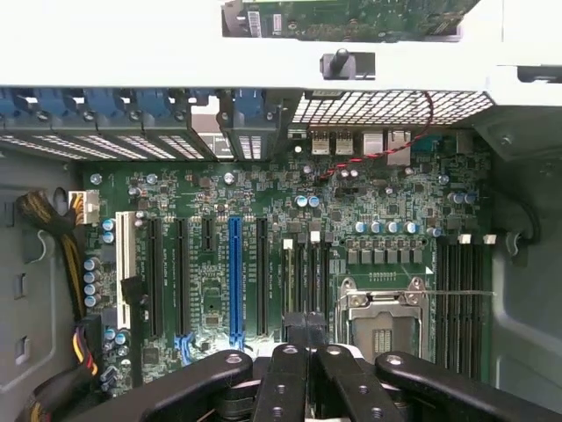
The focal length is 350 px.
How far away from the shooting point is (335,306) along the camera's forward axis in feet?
0.892

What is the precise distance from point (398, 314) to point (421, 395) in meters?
0.190

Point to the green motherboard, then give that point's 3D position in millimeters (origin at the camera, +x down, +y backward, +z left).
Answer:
[262, 202], at (-10, -269, 13)

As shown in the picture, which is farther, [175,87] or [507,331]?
[507,331]

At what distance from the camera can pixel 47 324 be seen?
229mm

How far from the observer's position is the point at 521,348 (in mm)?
253

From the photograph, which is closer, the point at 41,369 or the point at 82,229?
the point at 41,369

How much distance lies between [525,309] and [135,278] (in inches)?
11.24

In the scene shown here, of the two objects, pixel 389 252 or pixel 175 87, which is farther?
pixel 389 252

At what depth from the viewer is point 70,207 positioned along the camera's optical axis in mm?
226

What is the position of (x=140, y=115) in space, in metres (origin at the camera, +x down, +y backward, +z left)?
(-0.045, -0.155, 0.063)

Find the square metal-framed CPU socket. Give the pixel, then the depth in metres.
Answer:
[381, 317], 0.273 metres

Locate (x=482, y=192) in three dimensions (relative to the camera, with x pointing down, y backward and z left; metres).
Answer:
(-0.018, -0.279, -0.165)

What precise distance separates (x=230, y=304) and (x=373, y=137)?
6.34 inches

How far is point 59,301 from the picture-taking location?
0.241 m

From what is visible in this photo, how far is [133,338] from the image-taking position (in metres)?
0.256

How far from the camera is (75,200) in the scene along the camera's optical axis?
0.763 ft

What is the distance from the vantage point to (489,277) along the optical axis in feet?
0.921

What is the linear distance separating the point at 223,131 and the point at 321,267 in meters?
0.144
